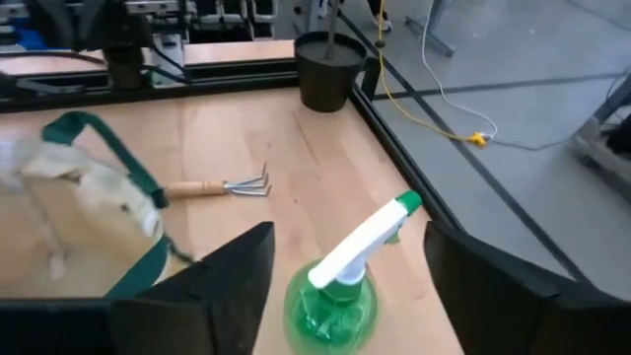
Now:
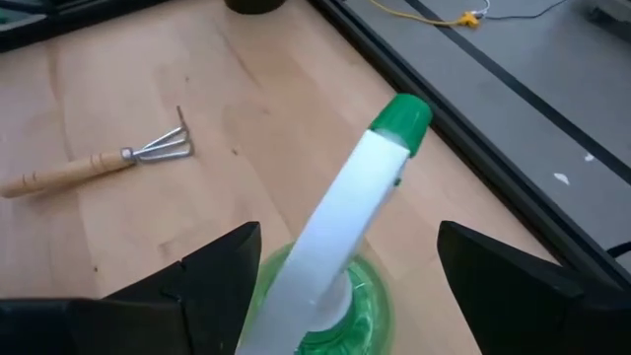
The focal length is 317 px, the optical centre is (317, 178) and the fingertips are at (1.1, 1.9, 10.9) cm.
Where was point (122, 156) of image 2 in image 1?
[222, 186]
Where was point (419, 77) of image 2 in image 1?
[426, 180]
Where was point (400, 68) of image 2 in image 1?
[414, 172]
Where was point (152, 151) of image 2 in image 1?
[241, 187]
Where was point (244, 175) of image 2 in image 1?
[299, 217]
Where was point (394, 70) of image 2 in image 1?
[410, 172]
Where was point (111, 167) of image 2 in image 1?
[213, 191]
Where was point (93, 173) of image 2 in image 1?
[201, 192]
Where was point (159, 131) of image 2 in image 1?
[246, 175]
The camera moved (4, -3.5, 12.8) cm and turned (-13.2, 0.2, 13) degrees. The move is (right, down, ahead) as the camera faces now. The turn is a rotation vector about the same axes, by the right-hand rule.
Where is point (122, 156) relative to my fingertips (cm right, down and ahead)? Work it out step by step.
In image 1: (222, 186)
Lens distortion: small
Without the rotation = (222, 186) rotated by (13.2, -0.2, -13) degrees = (215, 135)
Disparity in x = 215 - 122 = 93 px
Pixels from centre = 215 - 317 = -102 px
Depth = (focal length · move right - pixels from centre · move ahead) / disparity = (317 · 4 - (-102) · 12.8) / 93 = (1268 - (-1305.6)) / 93 = 2573.6 / 93 = 27.7 cm
Right of the camera = (x - centre x) · depth / focal length = (122 - 317) · 27.7 / 317 = -17.0 cm
Down from the camera = (y - centre y) · depth / focal length = (156 - 178) · 27.7 / 317 = -1.9 cm
From the fingertips = (right, down, depth) - fingertips = (-17.0, -1.9, 27.7) - (1.1, 1.9, 10.9) = (-18.1, -3.8, 16.8) cm
Between the fingers? no
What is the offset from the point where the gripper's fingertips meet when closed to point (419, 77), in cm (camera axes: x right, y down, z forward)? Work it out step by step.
In image 1: (426, 180)
Lens distortion: small
Without the rotation = (426, 180) rotated by (13.2, -0.2, -13) degrees = (418, 81)
Disparity in y = 81 - 77 = 4 px, too small to triangulate
Depth by eye ≈ 30.3 cm
Right of the camera = (x - centre x) · depth / focal length = (419 - 317) · 30.3 / 317 = 9.7 cm
Down from the camera = (y - centre y) · depth / focal length = (77 - 178) · 30.3 / 317 = -9.7 cm
From the fingertips = (right, down, depth) - fingertips = (9.7, -9.7, 30.3) - (1.1, 1.9, 10.9) = (8.6, -11.6, 19.4) cm
Between the fingers? no
